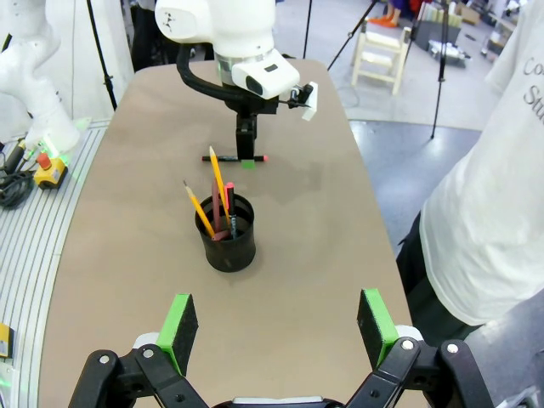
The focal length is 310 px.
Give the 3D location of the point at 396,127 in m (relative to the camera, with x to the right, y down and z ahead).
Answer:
(0.998, -0.679, 2.244)

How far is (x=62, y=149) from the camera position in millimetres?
796

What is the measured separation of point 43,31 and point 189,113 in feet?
1.661

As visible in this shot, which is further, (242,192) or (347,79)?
(347,79)

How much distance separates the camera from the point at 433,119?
93.05 inches

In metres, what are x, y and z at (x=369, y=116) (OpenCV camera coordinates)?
(0.787, -0.771, 2.294)

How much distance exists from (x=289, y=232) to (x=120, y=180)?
36.4 centimetres

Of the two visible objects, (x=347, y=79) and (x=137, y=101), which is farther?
(x=347, y=79)

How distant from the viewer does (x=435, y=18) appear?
115.36 inches

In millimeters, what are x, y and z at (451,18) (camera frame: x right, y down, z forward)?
(2528, -2726, 3138)

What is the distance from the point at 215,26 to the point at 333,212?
369mm

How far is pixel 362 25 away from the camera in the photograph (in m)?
2.227

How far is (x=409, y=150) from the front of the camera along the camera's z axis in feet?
6.837

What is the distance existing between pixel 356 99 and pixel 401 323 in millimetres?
2382

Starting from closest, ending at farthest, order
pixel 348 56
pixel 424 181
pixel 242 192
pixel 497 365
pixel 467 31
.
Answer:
pixel 242 192, pixel 497 365, pixel 424 181, pixel 348 56, pixel 467 31

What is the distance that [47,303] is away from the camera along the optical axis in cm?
55.0

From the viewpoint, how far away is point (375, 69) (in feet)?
8.925

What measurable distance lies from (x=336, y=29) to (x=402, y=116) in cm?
186.2

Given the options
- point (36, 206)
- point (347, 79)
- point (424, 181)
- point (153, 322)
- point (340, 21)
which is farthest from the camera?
point (340, 21)

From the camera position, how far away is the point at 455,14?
10.759 feet

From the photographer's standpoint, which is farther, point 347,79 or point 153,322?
point 347,79

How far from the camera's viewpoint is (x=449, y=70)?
3029 mm

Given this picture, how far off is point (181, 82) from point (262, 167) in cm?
42.0
